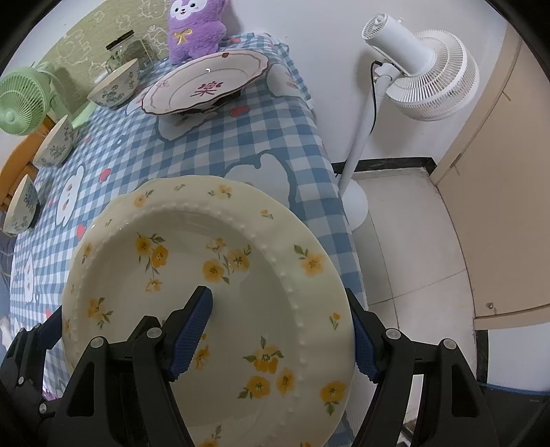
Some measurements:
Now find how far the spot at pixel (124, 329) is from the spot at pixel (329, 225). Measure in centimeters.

Approx. 17.1 centimeters.

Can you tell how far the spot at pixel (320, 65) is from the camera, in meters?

Approx. 0.451 meters.

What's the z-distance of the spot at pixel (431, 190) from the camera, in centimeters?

Approx. 92.9 centimeters.

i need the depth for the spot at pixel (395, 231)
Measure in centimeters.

Approx. 88.5 centimeters.

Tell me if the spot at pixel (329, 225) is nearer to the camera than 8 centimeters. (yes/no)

No.

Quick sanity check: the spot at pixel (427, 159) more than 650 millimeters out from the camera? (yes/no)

Yes.

